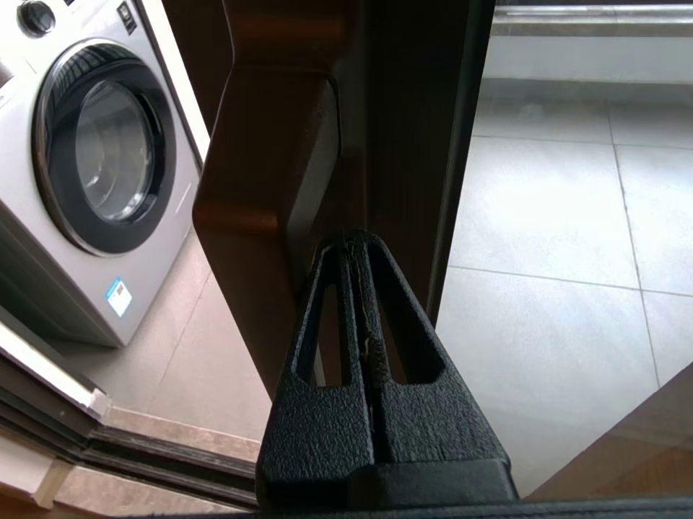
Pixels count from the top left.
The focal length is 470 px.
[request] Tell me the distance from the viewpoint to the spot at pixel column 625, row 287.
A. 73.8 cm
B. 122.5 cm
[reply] B
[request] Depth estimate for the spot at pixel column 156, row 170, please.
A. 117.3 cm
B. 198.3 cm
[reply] A
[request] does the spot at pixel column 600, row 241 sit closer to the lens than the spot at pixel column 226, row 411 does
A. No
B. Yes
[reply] A
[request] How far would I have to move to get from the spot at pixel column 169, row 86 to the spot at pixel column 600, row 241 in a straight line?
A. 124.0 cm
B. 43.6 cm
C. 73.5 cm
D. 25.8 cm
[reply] A
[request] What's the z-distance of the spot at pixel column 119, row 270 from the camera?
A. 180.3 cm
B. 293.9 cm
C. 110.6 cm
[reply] C
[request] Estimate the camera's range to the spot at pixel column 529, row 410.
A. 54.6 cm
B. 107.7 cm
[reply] B
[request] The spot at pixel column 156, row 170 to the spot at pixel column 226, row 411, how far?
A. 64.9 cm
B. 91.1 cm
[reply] A
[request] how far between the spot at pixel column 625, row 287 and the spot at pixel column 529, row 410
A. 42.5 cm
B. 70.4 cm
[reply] A
